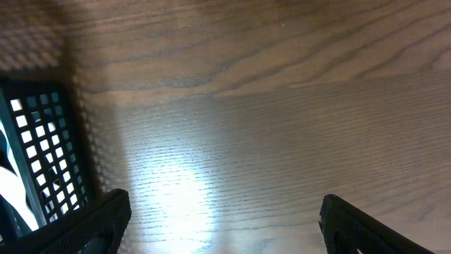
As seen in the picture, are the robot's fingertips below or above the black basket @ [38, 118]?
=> Below.
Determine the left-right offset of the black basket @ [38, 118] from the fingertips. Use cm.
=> 15.3cm left.
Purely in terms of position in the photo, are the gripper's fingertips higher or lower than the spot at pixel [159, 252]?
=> Higher.
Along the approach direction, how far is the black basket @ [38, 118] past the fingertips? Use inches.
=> 3.9in.
